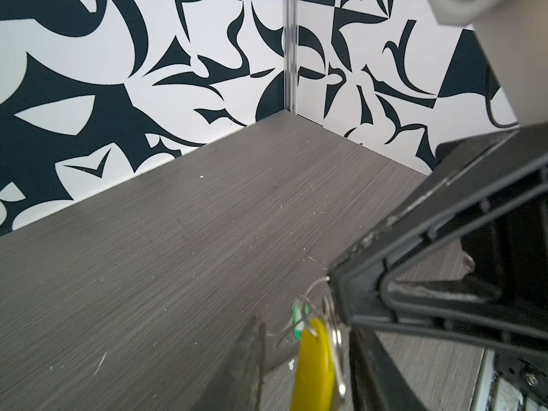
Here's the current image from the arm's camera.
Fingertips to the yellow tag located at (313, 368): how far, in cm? 2.3 centimeters.
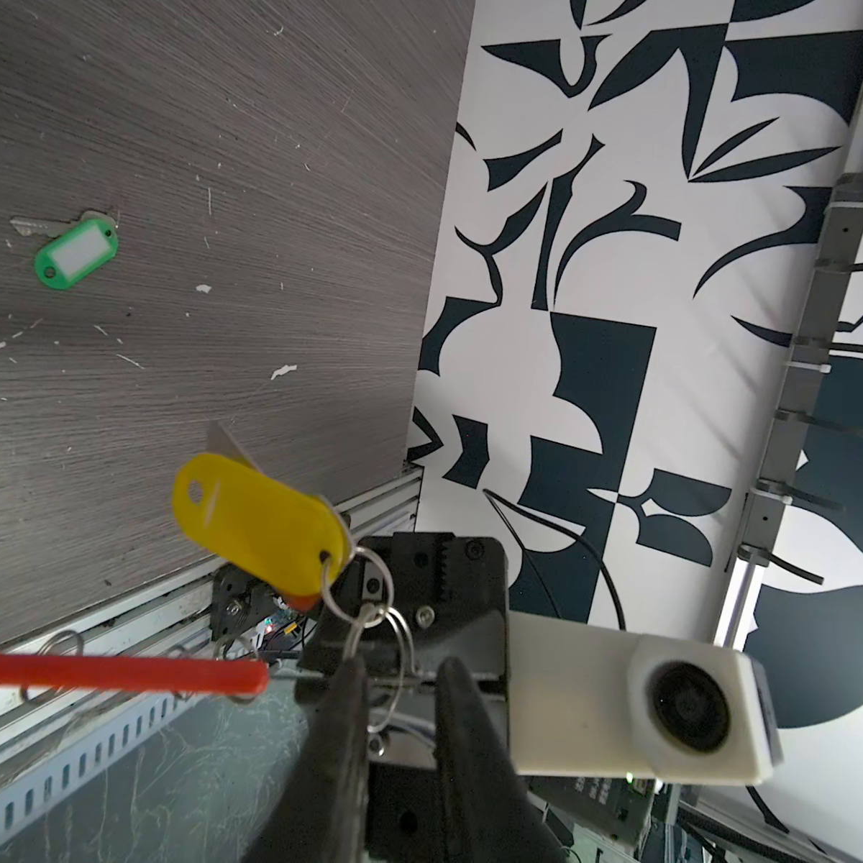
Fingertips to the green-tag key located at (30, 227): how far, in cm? 28.7 centimeters.
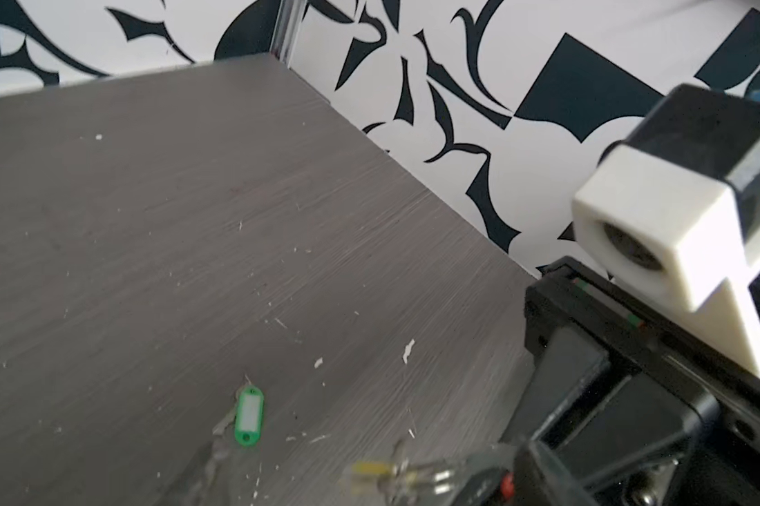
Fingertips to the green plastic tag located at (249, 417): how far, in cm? 36.0 centimeters.
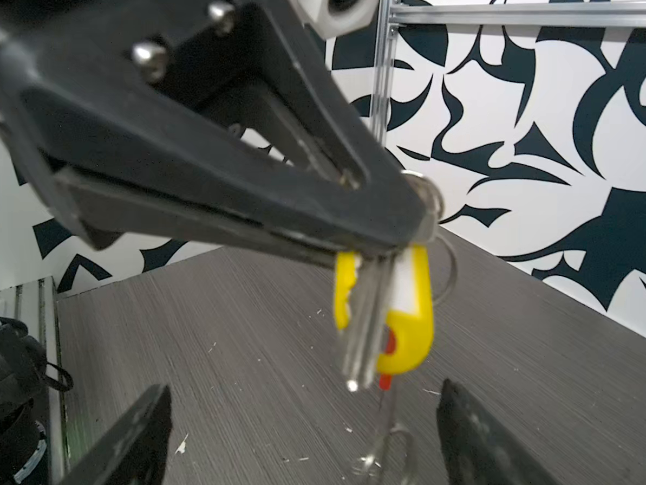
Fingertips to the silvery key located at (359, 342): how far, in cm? 3.6 centimeters.
